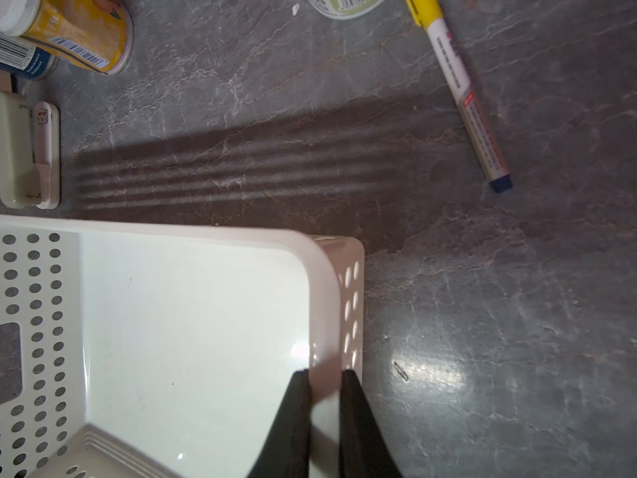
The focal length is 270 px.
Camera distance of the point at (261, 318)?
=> Around 20.9cm
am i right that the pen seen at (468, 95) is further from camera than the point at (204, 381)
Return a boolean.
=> False
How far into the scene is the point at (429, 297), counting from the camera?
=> Around 17.3cm
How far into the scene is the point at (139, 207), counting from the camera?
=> Around 25.9cm
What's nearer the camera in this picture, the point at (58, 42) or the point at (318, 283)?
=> The point at (318, 283)
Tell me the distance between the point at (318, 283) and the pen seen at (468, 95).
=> Around 13.8cm
